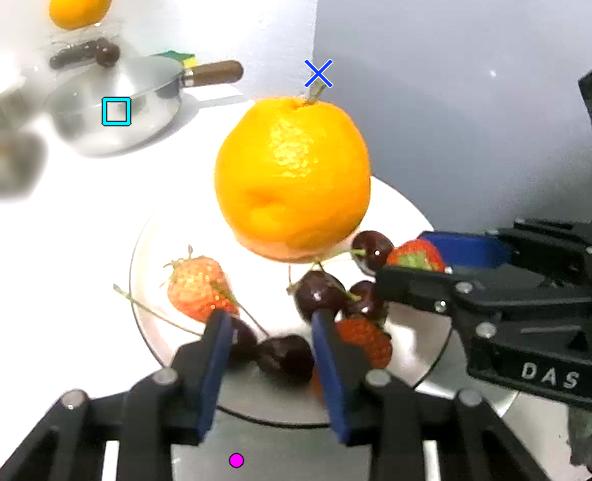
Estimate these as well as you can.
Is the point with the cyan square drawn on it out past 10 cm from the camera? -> Yes
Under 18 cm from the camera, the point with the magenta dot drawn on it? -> Yes
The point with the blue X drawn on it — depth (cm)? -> 47.0 cm
